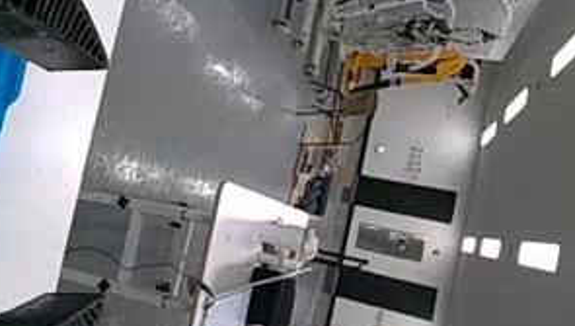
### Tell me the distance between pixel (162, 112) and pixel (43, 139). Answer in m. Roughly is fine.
about 1.65 m

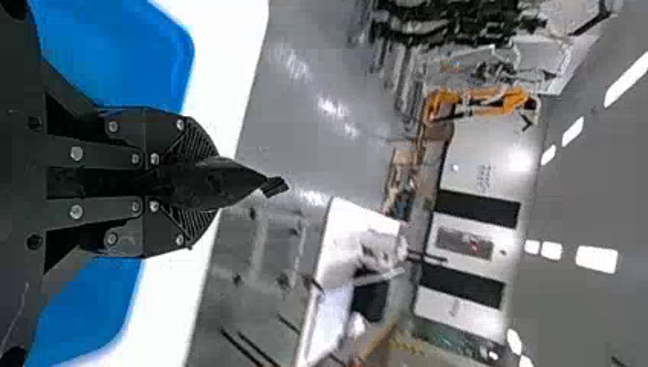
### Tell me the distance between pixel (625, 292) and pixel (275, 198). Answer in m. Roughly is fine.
about 3.77 m

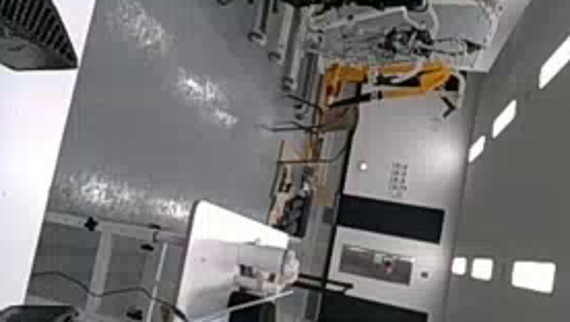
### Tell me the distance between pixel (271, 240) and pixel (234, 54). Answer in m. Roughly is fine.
about 1.66 m

